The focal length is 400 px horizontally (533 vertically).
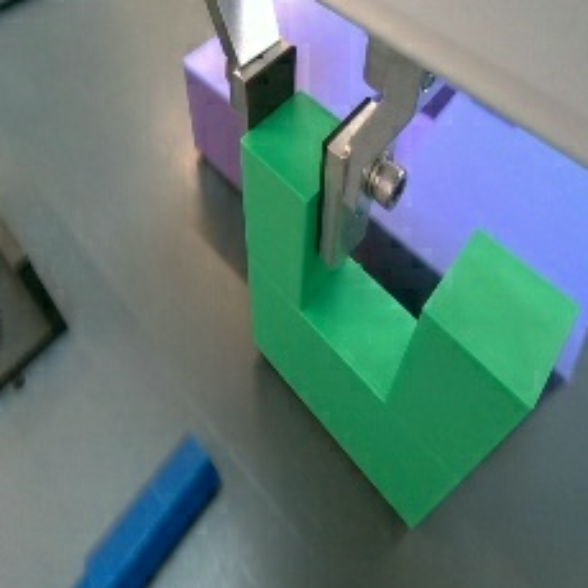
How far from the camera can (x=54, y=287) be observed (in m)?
0.225

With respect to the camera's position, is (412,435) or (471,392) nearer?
(471,392)

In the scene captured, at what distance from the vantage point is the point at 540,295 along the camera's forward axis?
0.112m

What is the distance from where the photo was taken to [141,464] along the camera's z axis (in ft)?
0.611

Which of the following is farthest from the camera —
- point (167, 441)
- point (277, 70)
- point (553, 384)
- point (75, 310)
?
point (75, 310)

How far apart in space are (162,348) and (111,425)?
0.038 metres

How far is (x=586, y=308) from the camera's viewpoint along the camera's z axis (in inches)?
6.75

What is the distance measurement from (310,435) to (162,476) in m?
0.071

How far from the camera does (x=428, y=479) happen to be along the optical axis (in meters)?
0.148

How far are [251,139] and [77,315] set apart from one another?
0.143 m

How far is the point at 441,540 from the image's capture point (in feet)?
0.592

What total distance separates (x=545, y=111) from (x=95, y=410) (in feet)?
0.666

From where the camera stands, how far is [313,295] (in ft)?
0.537

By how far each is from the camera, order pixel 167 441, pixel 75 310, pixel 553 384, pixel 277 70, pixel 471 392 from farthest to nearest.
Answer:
pixel 75 310
pixel 167 441
pixel 553 384
pixel 277 70
pixel 471 392

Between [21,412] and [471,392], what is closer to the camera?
[471,392]

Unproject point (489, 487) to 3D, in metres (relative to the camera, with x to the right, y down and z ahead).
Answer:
(0.093, 0.069, 0.192)

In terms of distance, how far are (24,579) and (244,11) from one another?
18.9 centimetres

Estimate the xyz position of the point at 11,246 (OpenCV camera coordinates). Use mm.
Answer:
(-129, -16, 176)

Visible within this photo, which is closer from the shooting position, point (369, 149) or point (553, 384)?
point (369, 149)

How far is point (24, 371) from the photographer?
202 mm

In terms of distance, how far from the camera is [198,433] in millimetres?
194

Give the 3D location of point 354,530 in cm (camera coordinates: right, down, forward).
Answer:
(2.7, 8.0, 18.0)

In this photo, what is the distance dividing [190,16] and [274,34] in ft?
0.875
